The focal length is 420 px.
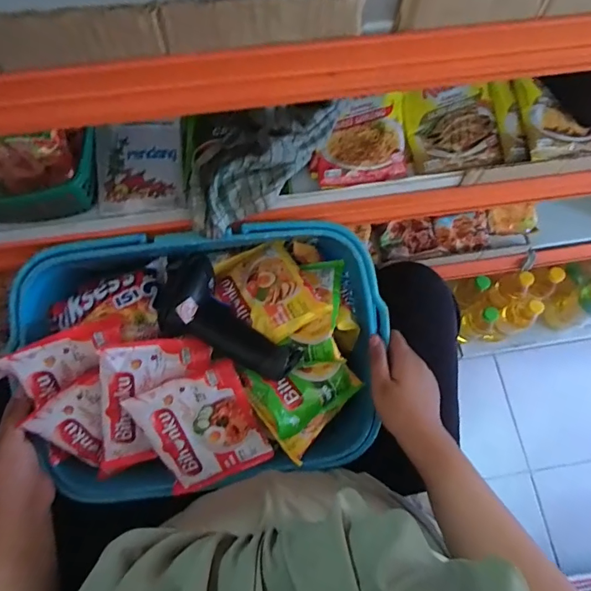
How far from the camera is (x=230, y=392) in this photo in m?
0.45

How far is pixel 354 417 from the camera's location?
0.51m

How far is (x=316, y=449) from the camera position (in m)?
0.50

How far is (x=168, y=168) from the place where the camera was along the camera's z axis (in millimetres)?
450

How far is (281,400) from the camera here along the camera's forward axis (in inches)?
17.65

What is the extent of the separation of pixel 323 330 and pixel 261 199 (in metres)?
0.15

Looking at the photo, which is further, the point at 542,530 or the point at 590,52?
the point at 542,530

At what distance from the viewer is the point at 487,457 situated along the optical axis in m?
1.08

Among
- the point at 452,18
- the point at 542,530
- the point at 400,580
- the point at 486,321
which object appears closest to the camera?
the point at 400,580

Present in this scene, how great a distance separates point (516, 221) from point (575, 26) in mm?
480

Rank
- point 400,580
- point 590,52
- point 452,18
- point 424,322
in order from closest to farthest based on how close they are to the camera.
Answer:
point 400,580 < point 452,18 < point 590,52 < point 424,322

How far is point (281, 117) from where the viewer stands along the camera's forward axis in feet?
1.39

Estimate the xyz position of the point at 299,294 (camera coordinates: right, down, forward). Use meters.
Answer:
(0.004, -0.001, 0.458)

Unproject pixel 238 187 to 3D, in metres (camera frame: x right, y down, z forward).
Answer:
(-0.058, -0.110, 0.432)

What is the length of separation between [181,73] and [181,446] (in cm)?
35.3

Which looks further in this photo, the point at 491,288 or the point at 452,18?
the point at 491,288

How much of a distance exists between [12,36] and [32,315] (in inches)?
11.72

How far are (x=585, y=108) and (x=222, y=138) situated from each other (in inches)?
15.87

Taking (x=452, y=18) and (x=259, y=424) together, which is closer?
(x=452, y=18)

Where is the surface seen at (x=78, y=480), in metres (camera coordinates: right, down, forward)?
(-0.237, 0.203, 0.464)

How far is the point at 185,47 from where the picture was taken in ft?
0.85

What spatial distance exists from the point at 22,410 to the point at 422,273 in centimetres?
52.2

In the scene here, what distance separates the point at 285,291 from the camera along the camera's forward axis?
46.6 cm
